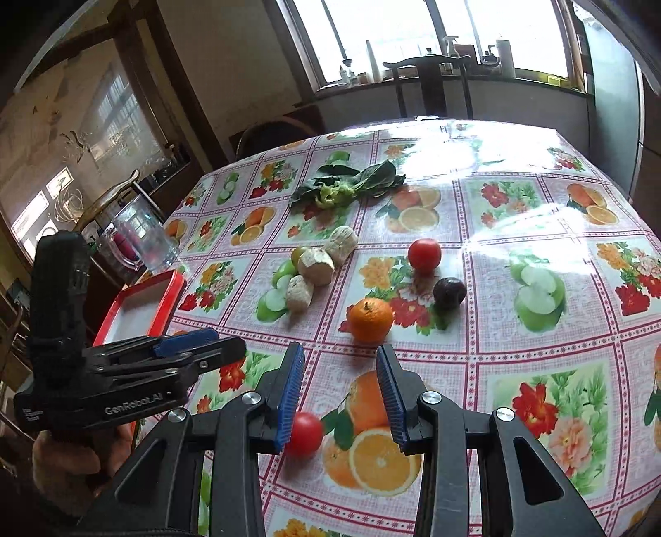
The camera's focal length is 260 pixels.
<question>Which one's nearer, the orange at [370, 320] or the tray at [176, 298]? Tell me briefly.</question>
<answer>The orange is closer.</answer>
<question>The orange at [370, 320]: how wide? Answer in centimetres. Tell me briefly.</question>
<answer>That'd be about 3.5 cm.</answer>
